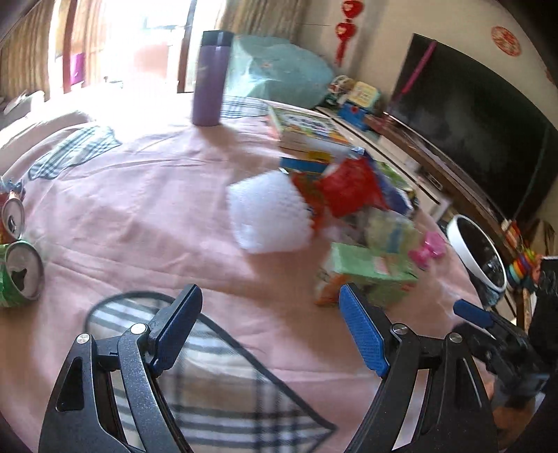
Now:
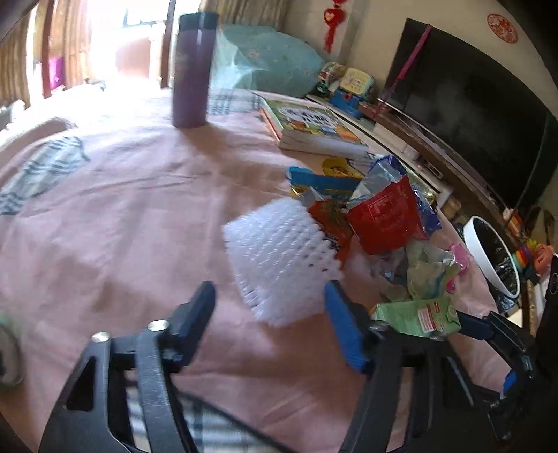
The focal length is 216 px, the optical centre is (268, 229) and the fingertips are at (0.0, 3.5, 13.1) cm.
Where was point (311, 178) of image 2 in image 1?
[296, 163]
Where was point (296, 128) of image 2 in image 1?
[293, 130]
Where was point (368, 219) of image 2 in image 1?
[333, 187]
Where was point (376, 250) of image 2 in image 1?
[340, 213]
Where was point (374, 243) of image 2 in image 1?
[339, 206]
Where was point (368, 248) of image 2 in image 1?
[335, 212]
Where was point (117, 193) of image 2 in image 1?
[145, 168]
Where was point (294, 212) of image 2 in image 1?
[279, 179]
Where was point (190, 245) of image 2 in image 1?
[201, 204]
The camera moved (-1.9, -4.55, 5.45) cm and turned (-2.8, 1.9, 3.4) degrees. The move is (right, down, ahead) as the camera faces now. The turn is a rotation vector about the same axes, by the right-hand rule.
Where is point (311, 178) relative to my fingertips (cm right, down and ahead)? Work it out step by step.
Same point in image 1: (296, 163)
Lens distortion: small
Corrected for the turn = (296, 163) rotated by (2.8, -1.9, -3.4) degrees = (285, 150)
Disparity in y = 150 − 178 = -28 px
Pixels from centre = 150 − 229 = -79 px
Depth = (focal length × move down − pixels from centre × move ahead) / disparity = (216 × (-4.55) − (-79) × 5.45) / (-28) = (-982.8 − (-430.55)) / (-28) = -552.25 / (-28) = 19.7 cm
Right of the camera ≈ 4.1 cm
Down from the camera ≈ -4.8 cm
Offset = (right, down, depth) − fingertips = (4.1, -4.8, 19.7) − (0.0, 3.5, 13.1) = (4.1, -8.3, 6.6) cm
Between the fingers? no
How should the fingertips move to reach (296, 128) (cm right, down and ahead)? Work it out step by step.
Same point in image 1: (293, 130)
Lens distortion: small
Corrected for the turn = (293, 130) rotated by (2.8, -1.9, -3.4) degrees = (280, 116)
Disparity in x = 280 − 296 = -16 px
Pixels from centre = 280 − 268 = 12 px
Depth = (focal length × move right − pixels from centre × move ahead) / disparity = (216 × (-1.9) − 12 × 5.45) / (-16) = (-410.4 − 65.4) / (-16) = -475.8 / (-16) = 29.7 cm
Right of the camera ≈ 4.2 cm
Down from the camera ≈ -15.1 cm
Offset = (right, down, depth) − fingertips = (4.2, -15.1, 29.7) − (0.0, 3.5, 13.1) = (4.2, -18.6, 16.6) cm
Between the fingers? no
